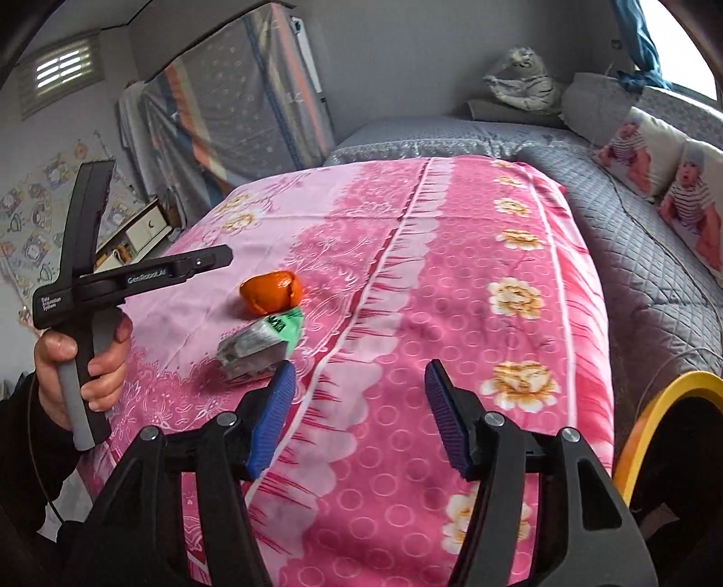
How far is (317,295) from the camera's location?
27.7cm

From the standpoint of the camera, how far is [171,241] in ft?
7.77

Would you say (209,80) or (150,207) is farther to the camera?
(150,207)

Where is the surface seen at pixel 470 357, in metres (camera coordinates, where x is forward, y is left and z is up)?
(0.178, -0.075, -0.044)

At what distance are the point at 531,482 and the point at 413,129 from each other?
5.387ft

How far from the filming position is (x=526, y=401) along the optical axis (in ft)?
0.46

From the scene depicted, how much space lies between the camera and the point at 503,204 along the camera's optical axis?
31.5 centimetres

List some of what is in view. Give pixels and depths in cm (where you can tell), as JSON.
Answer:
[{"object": "peel", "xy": [271, 291], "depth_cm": 26.1}, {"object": "yellow-rimmed bin", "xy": [669, 398]}, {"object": "wrapper", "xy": [258, 346], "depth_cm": 17.7}]

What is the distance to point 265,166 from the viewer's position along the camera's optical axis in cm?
184.4

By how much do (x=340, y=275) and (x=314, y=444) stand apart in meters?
0.18

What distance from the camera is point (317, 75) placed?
1716mm

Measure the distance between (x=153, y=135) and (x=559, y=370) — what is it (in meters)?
3.02

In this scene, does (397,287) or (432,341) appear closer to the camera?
(432,341)

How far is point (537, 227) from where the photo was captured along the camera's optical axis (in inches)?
10.81

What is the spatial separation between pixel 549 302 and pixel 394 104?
7.223 ft

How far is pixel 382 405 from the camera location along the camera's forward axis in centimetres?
16.9

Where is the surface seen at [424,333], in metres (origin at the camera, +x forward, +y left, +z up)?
(0.207, -0.048, -0.030)
